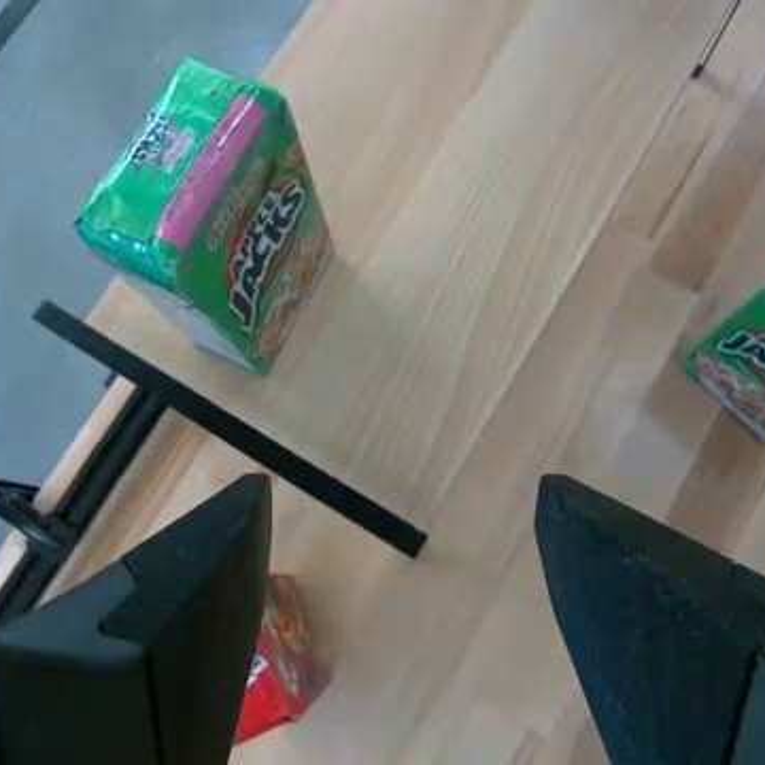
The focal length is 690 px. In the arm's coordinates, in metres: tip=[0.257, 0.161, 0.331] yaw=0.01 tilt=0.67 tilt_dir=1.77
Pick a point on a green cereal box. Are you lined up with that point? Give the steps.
Green cereal box: pixel (202, 219)
Going straight down, the gripper lands at: (447, 580)
Error right in the image ≈ -0.068 m
Error up in the image ≈ 0.101 m
Image right, in the arm's axes = (cos(yaw), sin(yaw)) = (cos(0.01), sin(0.01)) = (1.000, 0.010)
Image up, in the arm's axes = (-sin(yaw), cos(yaw)) = (-0.010, 1.000)
Move = error right · image right + error up · image up = -0.068 · (1.000, 0.010) + 0.101 · (-0.010, 1.000) = (-0.069, 0.100) m
Goal = tip + move = (0.257, 0.161) + (-0.069, 0.100) = (0.188, 0.261) m
Distance to move = √((-0.069)² + 0.100²) = 0.121 m
Lined up (within 0.02 m)? 0.121 ≥ 0.02, so no
